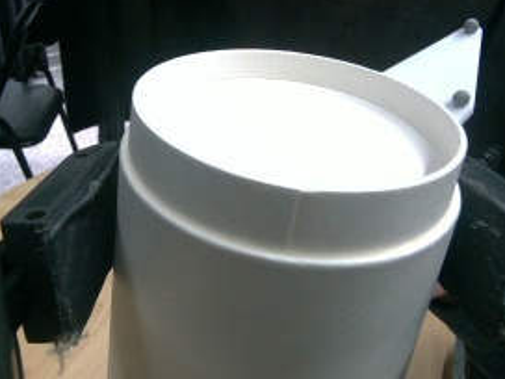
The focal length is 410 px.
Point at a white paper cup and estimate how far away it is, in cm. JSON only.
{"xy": [249, 259], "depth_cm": 5.9}
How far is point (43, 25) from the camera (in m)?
1.00
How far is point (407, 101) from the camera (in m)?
0.09
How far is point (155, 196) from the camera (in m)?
0.07
